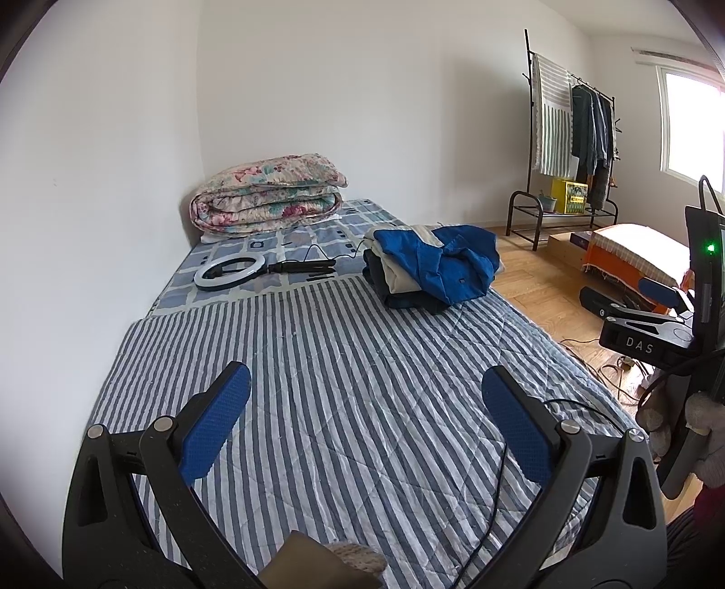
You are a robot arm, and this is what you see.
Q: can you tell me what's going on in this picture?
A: it's a wide-angle view of a white-walled bedroom with bedding and clothes on a bed, a clothes rack by the far wall, and black and blue gripper jaws in the foreground.
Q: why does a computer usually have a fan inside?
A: it blows hot air away from parts like the processor so they don't overheat.
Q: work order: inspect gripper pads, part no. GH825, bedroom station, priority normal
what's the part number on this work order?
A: it's GH825
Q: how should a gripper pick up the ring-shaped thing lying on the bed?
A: grip it gently by the rim and lift slowly so the cable nearby doesn't snag.
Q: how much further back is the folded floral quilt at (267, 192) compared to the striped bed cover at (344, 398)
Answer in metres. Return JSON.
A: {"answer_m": 0.76}
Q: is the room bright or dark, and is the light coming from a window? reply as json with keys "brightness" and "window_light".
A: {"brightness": "bright", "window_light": true}
